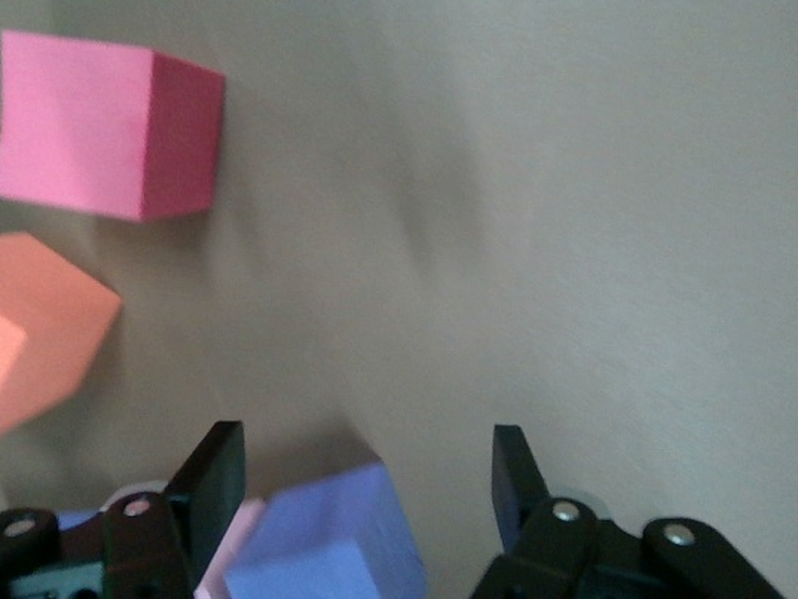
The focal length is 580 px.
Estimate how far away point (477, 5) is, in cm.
23.7
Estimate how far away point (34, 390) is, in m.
0.249
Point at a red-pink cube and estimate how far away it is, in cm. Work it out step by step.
Location: (104, 131)
Edge pixels: (96, 212), (116, 45)
Size in pixels = sqrt((116 - 96)^2 + (212 - 45)^2) = 168 px
Actual size: about 5.9 cm
Depth = focal length * actual size / size in pixels = 580 * 5.9 / 168 = 20.4 cm
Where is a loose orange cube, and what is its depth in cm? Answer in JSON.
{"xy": [6, 333], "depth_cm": 22.0}
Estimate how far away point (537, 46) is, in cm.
23.6
